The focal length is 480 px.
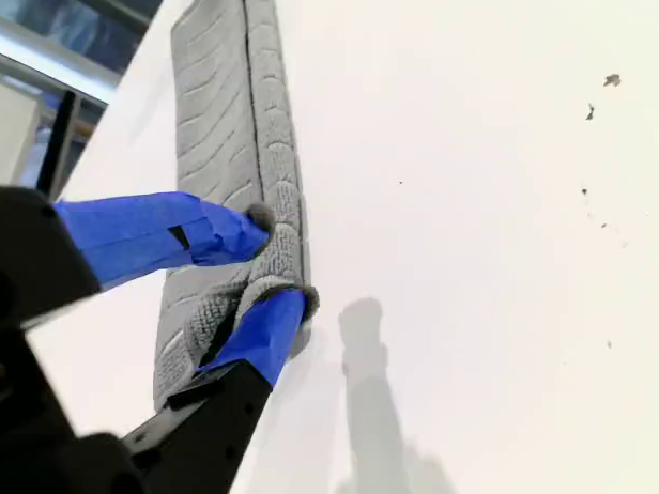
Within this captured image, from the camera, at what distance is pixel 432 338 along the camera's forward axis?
13.5 cm

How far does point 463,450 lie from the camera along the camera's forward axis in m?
0.117

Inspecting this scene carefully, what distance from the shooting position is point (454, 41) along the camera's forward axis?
170mm

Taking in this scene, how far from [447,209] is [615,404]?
6.9 centimetres

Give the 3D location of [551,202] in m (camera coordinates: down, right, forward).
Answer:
(-0.011, 0.055, 0.120)

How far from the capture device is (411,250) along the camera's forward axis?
0.499 ft

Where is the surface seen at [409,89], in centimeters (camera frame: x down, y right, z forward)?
(-5.9, 3.0, 18.1)

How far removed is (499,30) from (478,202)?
2.35 inches

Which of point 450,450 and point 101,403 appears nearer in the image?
point 450,450

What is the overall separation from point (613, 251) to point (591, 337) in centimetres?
1.9

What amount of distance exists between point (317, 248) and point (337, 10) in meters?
0.139

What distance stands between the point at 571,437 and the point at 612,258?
39 millimetres

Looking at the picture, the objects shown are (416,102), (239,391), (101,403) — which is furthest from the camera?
(101,403)

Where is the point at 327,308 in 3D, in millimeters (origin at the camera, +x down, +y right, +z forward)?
(22, -1, 175)

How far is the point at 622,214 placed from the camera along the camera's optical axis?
10.6 cm

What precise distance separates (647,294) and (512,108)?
66 millimetres

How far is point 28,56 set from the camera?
215.9cm

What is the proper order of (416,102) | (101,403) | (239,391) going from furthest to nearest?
(101,403)
(416,102)
(239,391)

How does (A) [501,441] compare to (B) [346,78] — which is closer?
(A) [501,441]

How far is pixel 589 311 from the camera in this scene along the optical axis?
0.344 ft

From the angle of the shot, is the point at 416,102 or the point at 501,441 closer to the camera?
the point at 501,441

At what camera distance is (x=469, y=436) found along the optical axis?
0.117 metres

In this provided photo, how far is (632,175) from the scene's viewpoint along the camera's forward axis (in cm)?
10.7
